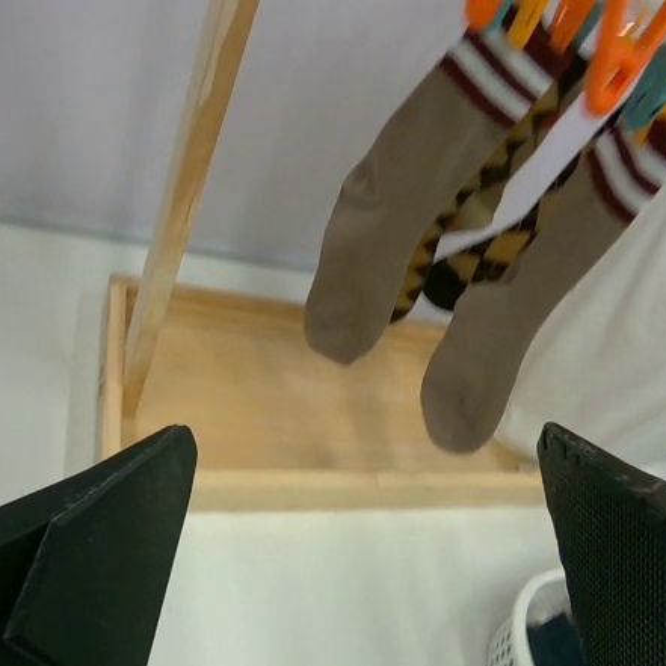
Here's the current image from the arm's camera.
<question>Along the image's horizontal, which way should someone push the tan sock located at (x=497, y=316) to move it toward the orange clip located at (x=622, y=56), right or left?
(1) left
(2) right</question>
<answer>2</answer>
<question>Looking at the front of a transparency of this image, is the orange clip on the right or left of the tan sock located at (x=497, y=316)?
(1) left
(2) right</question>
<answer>2</answer>
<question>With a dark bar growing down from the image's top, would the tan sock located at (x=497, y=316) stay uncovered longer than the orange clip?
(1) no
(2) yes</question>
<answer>2</answer>
